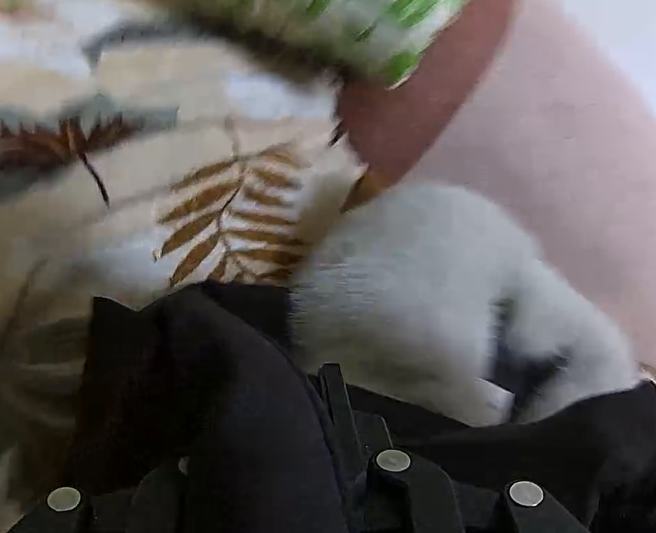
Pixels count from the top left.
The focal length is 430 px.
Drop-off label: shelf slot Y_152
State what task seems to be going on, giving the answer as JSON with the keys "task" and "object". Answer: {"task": "handling a piece of fabric with a gripper", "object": "black cloth item"}
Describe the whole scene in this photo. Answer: A close, slightly blurry view shows black fabric across the lower part, with dark gripper parts at the bottom edge. Behind it are a fluffy white item, a cream cloth printed with leaves, and a smooth pink surface on the right. A piece of something with a green and white pattern shows at the top.
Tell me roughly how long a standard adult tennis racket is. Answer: About 27 inches (69 cm)
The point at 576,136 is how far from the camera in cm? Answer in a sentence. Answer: In this image, the depth of the point at 576,136 is roughly 36.7 cm.
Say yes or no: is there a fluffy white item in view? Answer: Yes, there is.
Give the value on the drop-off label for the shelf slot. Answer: The shelf slot's label value is Y_152.
